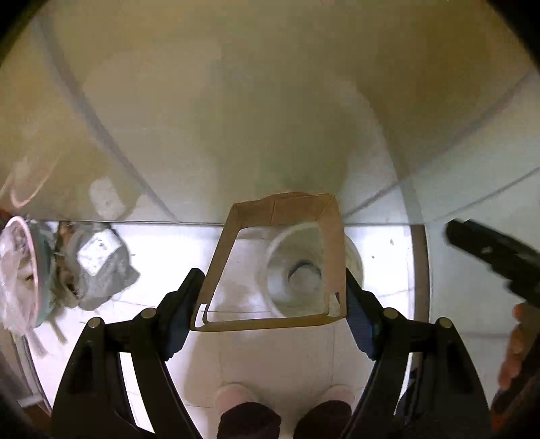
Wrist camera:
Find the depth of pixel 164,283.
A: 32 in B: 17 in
B
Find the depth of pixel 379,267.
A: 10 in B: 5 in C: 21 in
C
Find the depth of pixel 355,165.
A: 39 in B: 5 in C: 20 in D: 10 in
D
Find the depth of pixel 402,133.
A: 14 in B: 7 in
B
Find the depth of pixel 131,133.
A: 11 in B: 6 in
B
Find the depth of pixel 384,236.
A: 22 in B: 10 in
A
